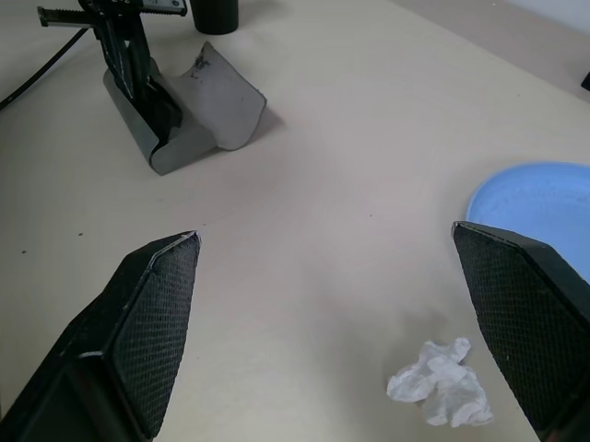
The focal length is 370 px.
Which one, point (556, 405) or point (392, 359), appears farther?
point (392, 359)

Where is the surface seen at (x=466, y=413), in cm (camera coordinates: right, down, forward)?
(9.4, 10.4, 19.2)

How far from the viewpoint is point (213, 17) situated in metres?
0.46

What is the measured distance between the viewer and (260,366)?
215mm

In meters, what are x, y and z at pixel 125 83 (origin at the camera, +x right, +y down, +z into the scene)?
(-0.143, -0.120, 0.314)

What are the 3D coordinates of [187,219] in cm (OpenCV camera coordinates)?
(-8.0, -0.1, 28.3)

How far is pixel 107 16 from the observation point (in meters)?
0.28

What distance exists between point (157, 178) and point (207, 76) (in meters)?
0.14

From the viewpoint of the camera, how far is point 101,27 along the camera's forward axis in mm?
288

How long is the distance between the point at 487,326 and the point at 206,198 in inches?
9.76

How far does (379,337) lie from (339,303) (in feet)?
0.11

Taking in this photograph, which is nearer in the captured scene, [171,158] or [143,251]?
[143,251]

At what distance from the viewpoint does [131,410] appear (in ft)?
0.20

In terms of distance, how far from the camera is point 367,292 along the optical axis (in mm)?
250

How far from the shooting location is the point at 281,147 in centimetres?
34.4

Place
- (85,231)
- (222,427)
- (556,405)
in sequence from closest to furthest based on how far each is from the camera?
(556,405) < (222,427) < (85,231)

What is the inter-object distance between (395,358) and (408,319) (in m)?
0.03

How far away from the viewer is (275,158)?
33.4 cm

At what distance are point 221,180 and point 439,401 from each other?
0.744 feet

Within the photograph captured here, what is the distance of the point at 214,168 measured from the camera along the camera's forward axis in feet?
1.05

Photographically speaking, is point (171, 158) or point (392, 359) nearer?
point (392, 359)

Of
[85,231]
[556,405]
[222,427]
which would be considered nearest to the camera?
[556,405]

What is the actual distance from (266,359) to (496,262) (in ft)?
0.55
